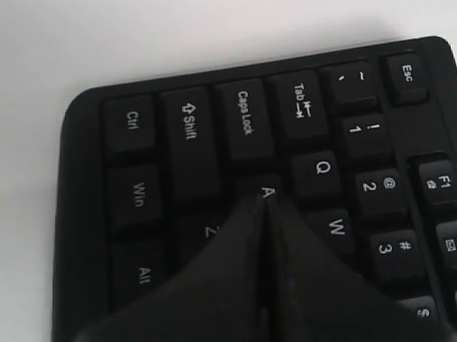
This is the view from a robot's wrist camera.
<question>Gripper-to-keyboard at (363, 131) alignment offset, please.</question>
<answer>3.3 centimetres to the right and 2.1 centimetres up in the gripper's own frame.</answer>
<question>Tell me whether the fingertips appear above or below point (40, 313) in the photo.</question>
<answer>In the photo, the fingertips are above point (40, 313).</answer>
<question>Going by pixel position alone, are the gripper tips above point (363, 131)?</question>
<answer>No.</answer>
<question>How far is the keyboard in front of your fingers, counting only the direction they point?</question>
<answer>It's 3.4 centimetres.</answer>
